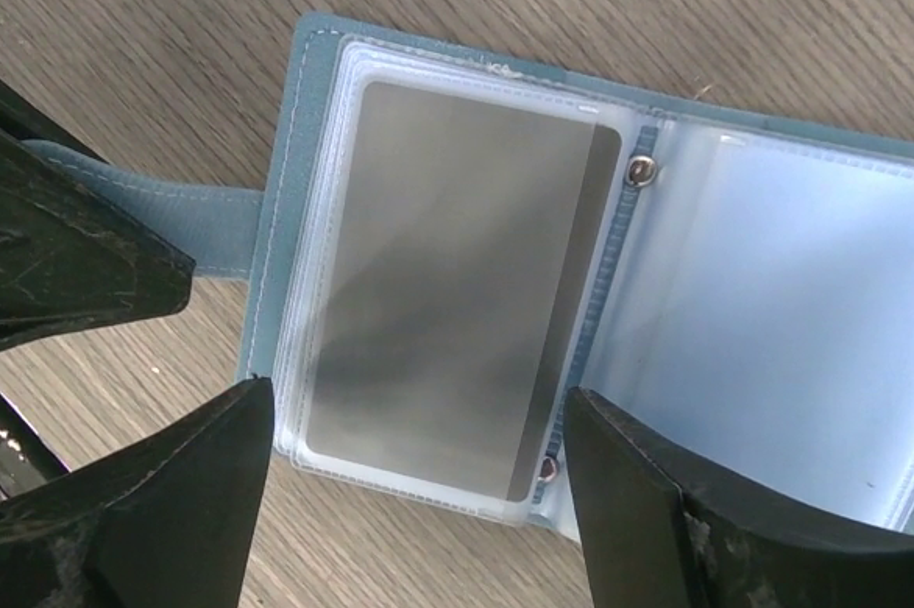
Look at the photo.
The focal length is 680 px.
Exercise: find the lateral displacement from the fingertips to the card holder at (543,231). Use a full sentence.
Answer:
The off-center distance of the card holder at (543,231) from the gripper centerline is 3 centimetres to the right.
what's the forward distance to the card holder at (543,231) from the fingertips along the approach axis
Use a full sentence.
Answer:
To be level with the card holder at (543,231), the gripper must still advance 2 centimetres.
